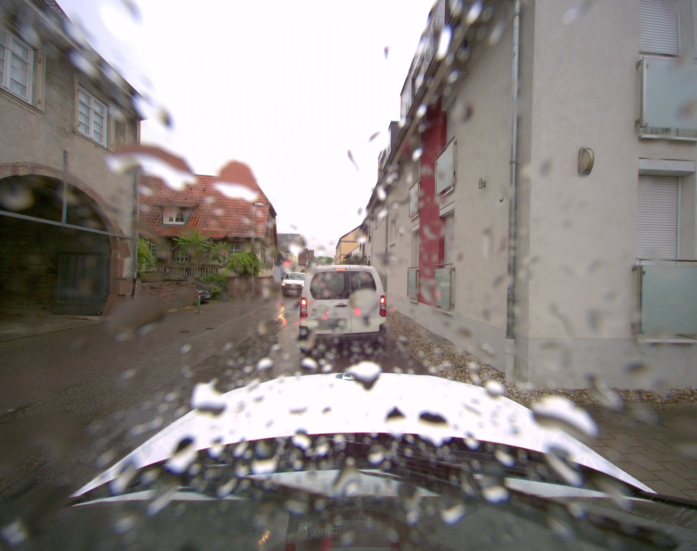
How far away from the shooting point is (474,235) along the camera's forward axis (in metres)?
5.10

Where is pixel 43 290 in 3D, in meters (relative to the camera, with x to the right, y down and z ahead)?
(-9.77, 0.51, 8.21)

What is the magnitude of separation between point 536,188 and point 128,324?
34.2 ft

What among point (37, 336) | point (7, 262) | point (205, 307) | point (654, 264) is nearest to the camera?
point (654, 264)

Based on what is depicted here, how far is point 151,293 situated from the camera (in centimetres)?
961

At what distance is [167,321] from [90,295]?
8.22 feet

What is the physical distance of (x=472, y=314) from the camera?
5.14 meters

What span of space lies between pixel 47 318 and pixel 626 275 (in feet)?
44.7

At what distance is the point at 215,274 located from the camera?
1729 centimetres

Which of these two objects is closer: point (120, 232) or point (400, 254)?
point (120, 232)

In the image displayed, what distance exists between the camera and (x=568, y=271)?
3730 millimetres

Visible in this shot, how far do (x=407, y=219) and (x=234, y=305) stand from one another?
30.9ft

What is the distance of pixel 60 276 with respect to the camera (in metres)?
8.05

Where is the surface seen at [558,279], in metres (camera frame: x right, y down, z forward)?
(2.93, 0.08, 3.72)

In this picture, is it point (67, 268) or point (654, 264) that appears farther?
point (67, 268)

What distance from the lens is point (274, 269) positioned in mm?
31215

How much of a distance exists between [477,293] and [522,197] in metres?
1.88

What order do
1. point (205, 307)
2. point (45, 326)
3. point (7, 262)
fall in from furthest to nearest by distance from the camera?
1. point (205, 307)
2. point (7, 262)
3. point (45, 326)

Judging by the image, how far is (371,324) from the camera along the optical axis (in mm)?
5102

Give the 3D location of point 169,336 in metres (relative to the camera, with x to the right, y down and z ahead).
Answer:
(-4.42, 1.50, 6.29)

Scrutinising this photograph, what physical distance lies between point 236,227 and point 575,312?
20.1 m

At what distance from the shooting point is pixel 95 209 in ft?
26.3

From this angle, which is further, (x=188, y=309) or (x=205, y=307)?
(x=205, y=307)
